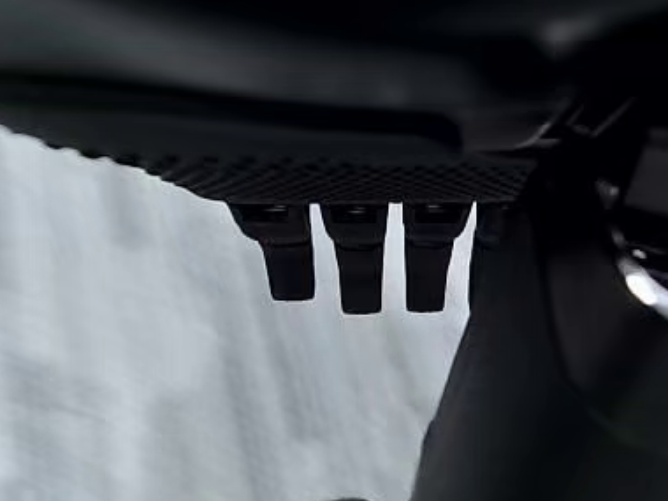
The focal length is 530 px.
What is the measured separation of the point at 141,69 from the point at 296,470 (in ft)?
1.906

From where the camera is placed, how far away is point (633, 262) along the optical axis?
5.8cm

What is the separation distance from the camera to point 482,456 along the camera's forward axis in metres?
0.084

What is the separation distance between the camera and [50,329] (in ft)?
2.074

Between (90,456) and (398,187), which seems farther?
(90,456)

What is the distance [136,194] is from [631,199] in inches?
26.90

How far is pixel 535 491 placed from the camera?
74mm

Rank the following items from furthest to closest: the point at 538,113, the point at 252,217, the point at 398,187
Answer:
the point at 252,217 → the point at 398,187 → the point at 538,113

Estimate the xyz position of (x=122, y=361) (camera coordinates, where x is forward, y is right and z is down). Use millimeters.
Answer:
(621, -227, 121)

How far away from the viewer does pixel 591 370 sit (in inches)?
2.49

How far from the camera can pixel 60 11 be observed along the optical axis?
62 millimetres

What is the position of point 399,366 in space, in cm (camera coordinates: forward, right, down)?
(62.4, 7.9, 13.8)

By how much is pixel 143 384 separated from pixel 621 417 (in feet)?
2.009

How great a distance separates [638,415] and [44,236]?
2.325 ft

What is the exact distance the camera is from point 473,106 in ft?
0.205

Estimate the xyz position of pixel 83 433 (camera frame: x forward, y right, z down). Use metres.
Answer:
(0.594, -0.254, 0.189)

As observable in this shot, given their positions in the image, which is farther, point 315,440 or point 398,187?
point 315,440

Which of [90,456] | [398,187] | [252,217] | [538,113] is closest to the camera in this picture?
[538,113]

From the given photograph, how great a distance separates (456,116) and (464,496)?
65 mm

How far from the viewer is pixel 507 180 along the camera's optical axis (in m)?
0.077

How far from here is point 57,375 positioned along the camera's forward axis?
2.017ft

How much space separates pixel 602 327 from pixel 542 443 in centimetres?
2.1

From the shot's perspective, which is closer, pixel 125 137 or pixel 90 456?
pixel 125 137
